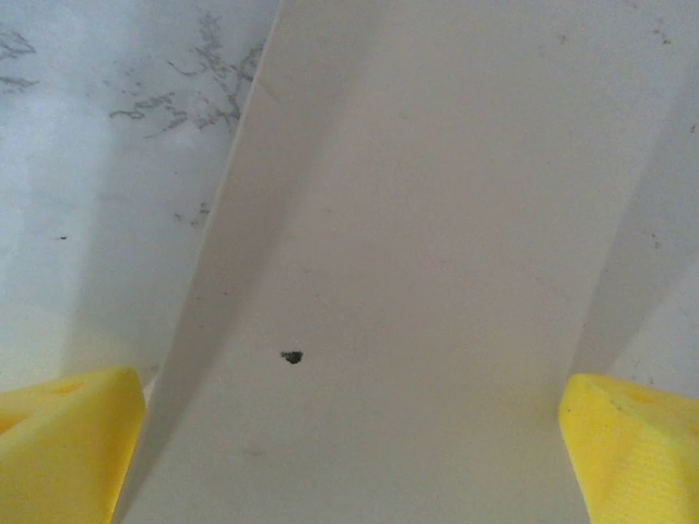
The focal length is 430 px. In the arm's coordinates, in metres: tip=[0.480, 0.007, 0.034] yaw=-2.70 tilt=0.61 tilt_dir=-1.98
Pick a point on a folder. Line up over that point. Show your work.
Folder: pixel (415, 273)
Spot straight below the gripper: (351, 392)
Offset right in the image ≈ 0.016 m
Offset up in the image ≈ 0.025 m
Image right, in the arm's axes = (cos(yaw), sin(yaw)) = (cos(-2.70), sin(-2.70)) = (-0.904, -0.427)
Image up, in the arm's axes = (-sin(yaw), cos(yaw)) = (0.427, -0.904)
Move = offset right × image right + offset up × image up = 0.016 × (-0.904, -0.427) + 0.025 × (0.427, -0.904) = (-0.004, -0.029) m
New position = tip + move = (0.480, 0.007) + (-0.004, -0.029) = (0.476, -0.022) m
Length of the move = √((-0.004)² + (-0.029)²) = 0.029 m
Lined up before moving (within 0.02 m)? 0.029 ≥ 0.02, so no
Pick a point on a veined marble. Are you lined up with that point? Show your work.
Veined marble: pixel (120, 120)
Spot straight below the gripper: (351, 392)
Offset right in the image ≈ -0.042 m
Offset up in the image ≈ 0.059 m
Image right, in the arm's axes = (cos(yaw), sin(yaw)) = (cos(-2.70), sin(-2.70)) = (-0.904, -0.427)
Image up, in the arm's axes = (-sin(yaw), cos(yaw)) = (0.427, -0.904)
Move = offset right × image right + offset up × image up = -0.042 × (-0.904, -0.427) + 0.059 × (0.427, -0.904) = (0.063, -0.035) m
New position = tip + move = (0.480, 0.007) + (0.063, -0.035) = (0.543, -0.028) m
Length of the move = √(0.063² + (-0.035)²) = 0.072 m
Lined up (within 0.02 m)? 0.072 ≥ 0.02, so no
